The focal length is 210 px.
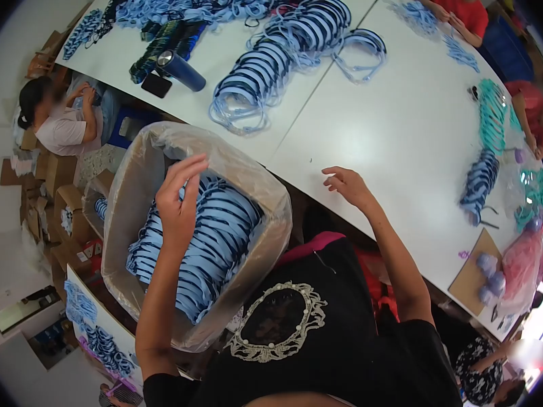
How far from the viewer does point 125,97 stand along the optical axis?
111.6cm

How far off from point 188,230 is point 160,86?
70.0cm

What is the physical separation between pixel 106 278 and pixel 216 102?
71.5cm

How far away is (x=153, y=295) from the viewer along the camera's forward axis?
0.31 m

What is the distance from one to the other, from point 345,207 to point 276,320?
1.425 feet

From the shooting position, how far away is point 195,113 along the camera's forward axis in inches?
26.27

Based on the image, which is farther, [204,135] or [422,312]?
[204,135]

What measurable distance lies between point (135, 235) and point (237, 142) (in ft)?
1.55

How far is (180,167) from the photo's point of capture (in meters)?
0.29

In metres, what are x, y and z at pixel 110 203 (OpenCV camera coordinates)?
(-0.440, -0.002, 0.449)

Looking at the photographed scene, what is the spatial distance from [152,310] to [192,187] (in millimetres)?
238

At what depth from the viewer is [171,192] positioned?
28.1 cm

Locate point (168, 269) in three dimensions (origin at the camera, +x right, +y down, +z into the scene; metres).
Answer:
(-0.174, 0.111, 0.312)

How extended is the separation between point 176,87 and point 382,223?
2.705 ft

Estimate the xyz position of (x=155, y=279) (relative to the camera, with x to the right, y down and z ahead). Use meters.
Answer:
(-0.205, 0.135, 0.313)

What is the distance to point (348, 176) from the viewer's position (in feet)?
1.57

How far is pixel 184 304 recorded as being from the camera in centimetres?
57.4

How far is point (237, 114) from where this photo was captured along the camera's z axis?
2.113 ft

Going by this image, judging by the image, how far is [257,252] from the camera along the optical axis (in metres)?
0.41
